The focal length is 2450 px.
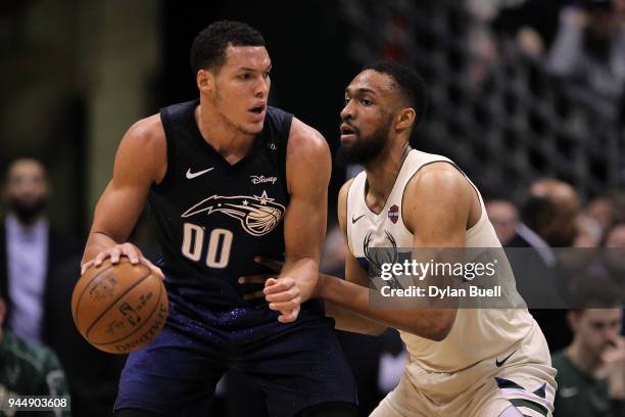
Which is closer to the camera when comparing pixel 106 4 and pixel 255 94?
pixel 255 94

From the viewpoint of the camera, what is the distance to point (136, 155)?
11023mm

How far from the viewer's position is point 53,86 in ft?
94.6

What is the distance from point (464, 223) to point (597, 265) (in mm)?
4513

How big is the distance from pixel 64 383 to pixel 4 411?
606mm

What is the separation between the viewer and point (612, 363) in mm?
14250

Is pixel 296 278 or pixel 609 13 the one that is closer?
pixel 296 278

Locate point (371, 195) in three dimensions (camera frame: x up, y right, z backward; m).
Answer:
(0.06, 0.28, -11.68)

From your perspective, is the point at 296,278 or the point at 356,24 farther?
the point at 356,24

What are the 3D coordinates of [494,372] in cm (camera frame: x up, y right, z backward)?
(-74, 83, -1114)

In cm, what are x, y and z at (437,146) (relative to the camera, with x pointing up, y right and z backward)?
(59, 119, -2334)

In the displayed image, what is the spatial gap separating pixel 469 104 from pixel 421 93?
1219cm

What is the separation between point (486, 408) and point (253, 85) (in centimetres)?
181

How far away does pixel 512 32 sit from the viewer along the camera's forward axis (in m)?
23.8

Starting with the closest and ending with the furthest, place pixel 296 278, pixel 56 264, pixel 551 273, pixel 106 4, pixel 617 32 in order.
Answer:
pixel 296 278 < pixel 551 273 < pixel 56 264 < pixel 617 32 < pixel 106 4

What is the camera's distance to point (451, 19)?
24.5 metres

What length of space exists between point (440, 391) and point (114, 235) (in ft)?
5.46

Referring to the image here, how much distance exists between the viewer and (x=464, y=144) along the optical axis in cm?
2397

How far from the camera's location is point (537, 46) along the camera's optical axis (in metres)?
24.1

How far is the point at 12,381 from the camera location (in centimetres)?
1344

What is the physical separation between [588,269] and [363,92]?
3923 millimetres

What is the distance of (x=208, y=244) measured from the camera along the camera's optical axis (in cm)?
1135

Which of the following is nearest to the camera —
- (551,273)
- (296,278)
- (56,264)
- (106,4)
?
(296,278)
